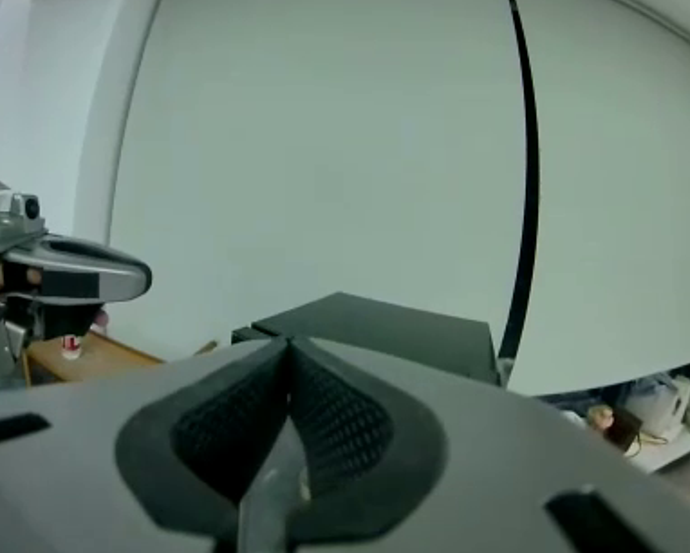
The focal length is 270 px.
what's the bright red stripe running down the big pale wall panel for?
the stripe is black, not red
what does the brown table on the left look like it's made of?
wood, by the look of it
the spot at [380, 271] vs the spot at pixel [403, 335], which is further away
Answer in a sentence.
The spot at [380, 271] is deeper.
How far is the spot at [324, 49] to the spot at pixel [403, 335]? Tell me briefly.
Approximately 102.3 centimeters.
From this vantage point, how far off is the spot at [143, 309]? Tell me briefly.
About 103.9 centimeters.
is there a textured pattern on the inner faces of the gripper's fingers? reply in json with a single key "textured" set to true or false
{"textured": true}
